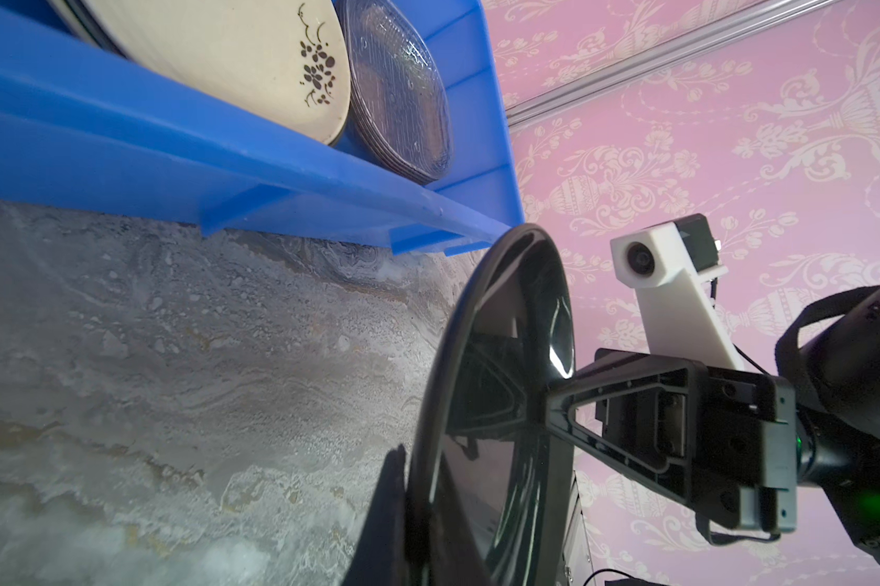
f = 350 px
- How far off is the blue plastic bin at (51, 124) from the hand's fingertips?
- Approximately 10.3 cm.
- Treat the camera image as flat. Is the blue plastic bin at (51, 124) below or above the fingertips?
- Above.
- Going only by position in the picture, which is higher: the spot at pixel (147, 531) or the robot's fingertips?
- The robot's fingertips.
